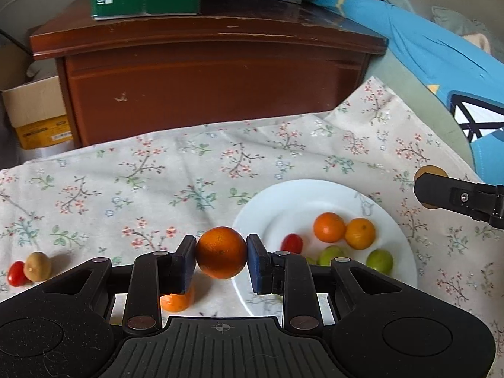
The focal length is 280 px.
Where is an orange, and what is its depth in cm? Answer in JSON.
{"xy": [222, 251], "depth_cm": 14.1}
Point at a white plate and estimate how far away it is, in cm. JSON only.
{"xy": [286, 209], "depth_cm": 29.5}
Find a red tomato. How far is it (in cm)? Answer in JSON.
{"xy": [17, 279], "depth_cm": 19.2}
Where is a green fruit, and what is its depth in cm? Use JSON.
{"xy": [379, 259], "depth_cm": 22.9}
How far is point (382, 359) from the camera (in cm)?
4.2
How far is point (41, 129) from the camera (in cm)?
42.4
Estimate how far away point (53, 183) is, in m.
0.295
